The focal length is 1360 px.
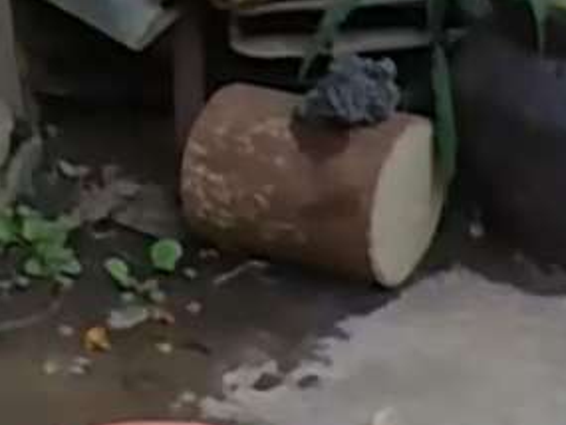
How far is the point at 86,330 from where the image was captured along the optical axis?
1174 mm

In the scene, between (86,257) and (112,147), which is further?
(112,147)

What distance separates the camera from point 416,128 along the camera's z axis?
46.50 inches

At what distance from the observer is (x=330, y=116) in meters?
1.167

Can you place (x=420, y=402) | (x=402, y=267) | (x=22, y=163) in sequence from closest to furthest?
(x=420, y=402)
(x=402, y=267)
(x=22, y=163)

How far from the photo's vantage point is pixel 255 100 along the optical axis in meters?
1.222

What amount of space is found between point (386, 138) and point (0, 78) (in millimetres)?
436

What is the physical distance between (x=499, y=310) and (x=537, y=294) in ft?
0.143

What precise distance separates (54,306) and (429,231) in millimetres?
350

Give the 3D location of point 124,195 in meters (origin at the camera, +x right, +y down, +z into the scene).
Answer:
(-0.156, -0.017, 1.338)

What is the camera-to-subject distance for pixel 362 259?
46.95 inches

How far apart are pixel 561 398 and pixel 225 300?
0.992 ft

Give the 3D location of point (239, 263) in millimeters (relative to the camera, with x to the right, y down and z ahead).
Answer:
(-41, 47, 1274)

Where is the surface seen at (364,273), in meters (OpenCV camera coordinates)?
(0.072, 0.054, 1.203)

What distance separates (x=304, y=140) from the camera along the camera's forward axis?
1.182m

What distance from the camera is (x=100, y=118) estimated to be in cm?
143.0

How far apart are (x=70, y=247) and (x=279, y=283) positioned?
0.629 feet

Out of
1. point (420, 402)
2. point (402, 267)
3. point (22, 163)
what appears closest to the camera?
point (420, 402)

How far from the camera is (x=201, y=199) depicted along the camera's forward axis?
1216 millimetres

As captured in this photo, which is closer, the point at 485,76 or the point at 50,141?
the point at 485,76

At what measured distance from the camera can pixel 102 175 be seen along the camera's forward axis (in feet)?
4.449

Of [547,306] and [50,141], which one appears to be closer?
[547,306]

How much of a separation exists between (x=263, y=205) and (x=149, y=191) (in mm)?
191
